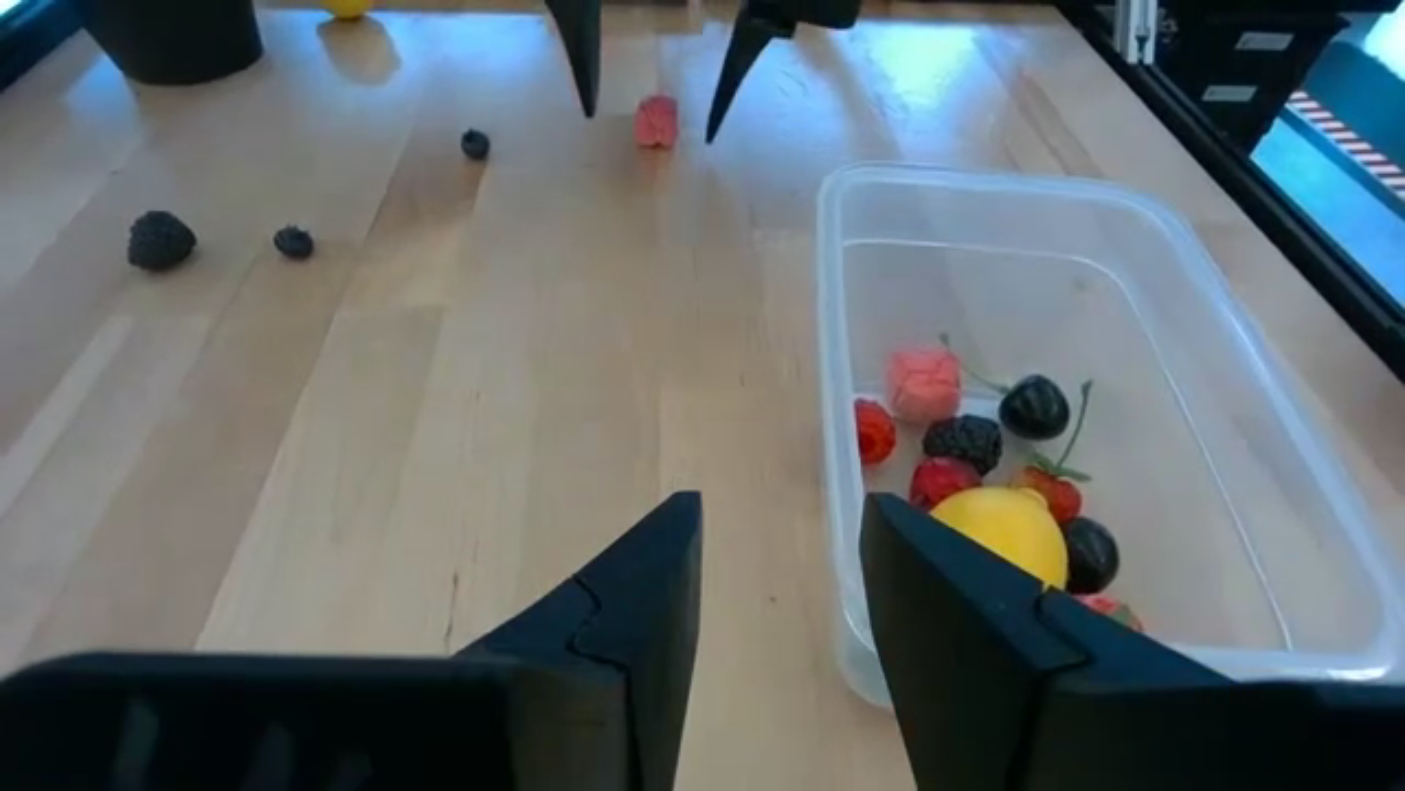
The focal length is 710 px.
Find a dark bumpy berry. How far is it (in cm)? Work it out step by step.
Pixel: (962, 438)
Endpoints: (929, 427), (1000, 452)
Size in the image = √((1000 - 929)² + (452 - 427)²) = 75 px
Actual size ≈ 2.8 cm
Distance = focal length · actual size / size in the image = 710 · 2.8 / 75 = 26.5 cm
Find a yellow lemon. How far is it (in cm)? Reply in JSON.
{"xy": [997, 515], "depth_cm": 22.9}
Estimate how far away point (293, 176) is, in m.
0.386
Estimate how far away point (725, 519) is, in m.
0.261
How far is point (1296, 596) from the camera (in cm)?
20.0
